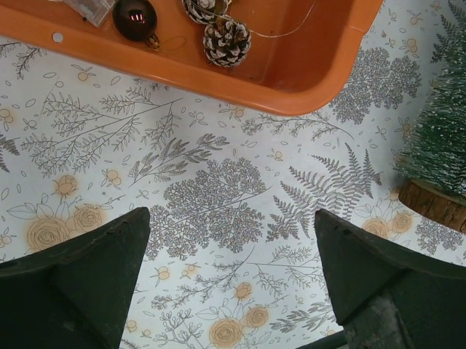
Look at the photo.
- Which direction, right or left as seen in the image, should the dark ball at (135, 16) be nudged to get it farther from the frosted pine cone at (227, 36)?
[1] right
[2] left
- 2
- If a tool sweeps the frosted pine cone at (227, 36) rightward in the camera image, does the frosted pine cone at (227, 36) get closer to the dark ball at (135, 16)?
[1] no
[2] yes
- 1
